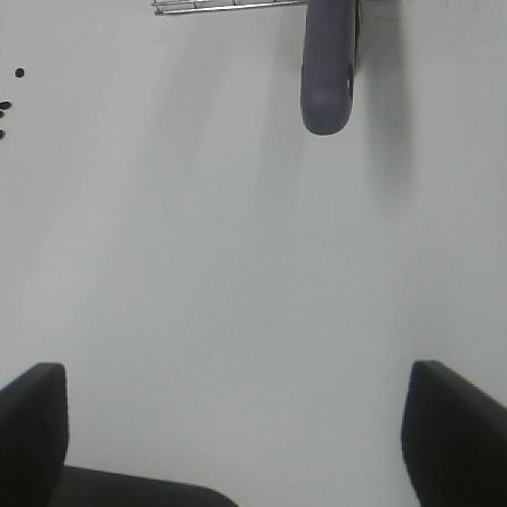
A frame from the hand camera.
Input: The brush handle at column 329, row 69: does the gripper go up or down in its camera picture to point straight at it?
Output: I'd say up.
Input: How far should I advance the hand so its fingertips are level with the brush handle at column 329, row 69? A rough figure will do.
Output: Roughly 22 centimeters.
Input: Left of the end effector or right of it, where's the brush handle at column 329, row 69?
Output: Right for the brush handle at column 329, row 69.
